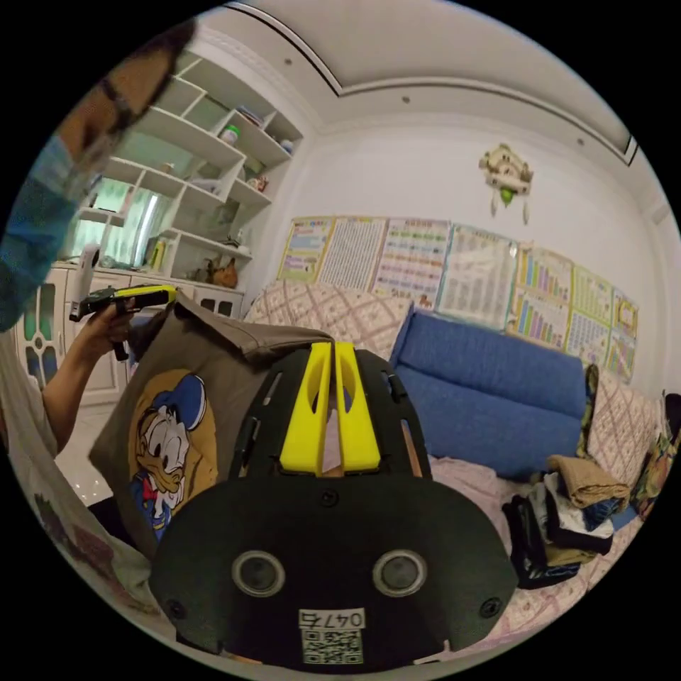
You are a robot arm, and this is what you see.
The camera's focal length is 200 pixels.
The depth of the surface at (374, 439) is 0.066m.
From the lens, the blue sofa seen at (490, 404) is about 0.624m away.
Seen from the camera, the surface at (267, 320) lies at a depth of 1.109m.
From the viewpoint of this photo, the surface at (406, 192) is 1.118m away.
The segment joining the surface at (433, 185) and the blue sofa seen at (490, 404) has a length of 1.386m.
